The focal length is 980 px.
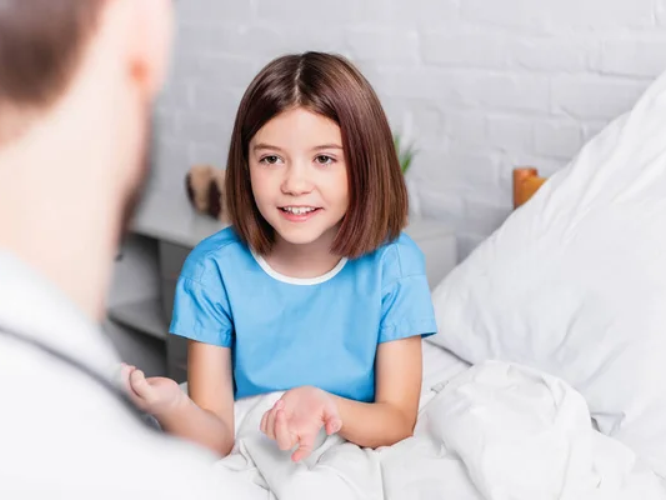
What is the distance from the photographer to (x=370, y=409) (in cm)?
119

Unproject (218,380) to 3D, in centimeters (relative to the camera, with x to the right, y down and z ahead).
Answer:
(-15, 17, 126)

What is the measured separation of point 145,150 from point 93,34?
0.09 feet

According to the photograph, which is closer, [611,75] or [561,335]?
[561,335]

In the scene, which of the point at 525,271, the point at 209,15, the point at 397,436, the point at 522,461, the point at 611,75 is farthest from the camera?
the point at 209,15

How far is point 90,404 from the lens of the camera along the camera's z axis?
0.21m

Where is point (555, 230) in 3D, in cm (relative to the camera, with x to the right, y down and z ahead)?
(33, -3, 145)

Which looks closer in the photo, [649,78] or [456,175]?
[649,78]

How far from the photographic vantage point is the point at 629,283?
1.30m

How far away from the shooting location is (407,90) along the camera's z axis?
2.08 metres

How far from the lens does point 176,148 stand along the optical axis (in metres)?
2.66

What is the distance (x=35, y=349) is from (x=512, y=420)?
931mm

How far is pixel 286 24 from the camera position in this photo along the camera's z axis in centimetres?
229

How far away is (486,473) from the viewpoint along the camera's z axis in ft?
3.30

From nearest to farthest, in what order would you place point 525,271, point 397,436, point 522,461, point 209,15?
point 522,461 < point 397,436 < point 525,271 < point 209,15

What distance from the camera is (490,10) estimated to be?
189 cm

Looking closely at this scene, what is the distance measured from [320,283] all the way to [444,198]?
85cm

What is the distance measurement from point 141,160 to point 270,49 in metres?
2.19

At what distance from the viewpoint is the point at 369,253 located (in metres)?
1.28

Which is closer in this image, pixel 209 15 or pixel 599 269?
pixel 599 269

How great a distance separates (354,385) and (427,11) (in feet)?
3.26

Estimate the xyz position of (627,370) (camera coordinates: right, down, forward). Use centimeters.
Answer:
(37, 15, 124)

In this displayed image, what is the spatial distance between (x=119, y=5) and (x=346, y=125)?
94 centimetres
